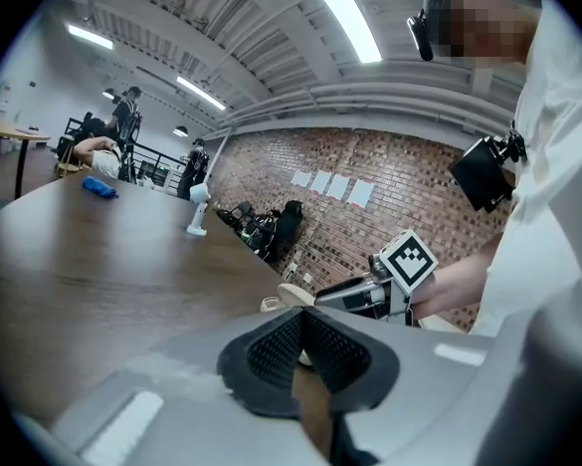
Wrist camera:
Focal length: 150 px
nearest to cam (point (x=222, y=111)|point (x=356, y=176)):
Point (x=356, y=176)
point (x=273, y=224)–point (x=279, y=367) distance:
5.1 ft
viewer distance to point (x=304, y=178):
6.4 ft
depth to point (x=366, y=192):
4.7 ft
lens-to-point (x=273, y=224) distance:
5.3 ft
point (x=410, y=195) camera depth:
3.8 ft
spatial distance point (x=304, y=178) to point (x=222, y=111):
12.2 ft
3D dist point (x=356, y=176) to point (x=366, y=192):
0.8 ft
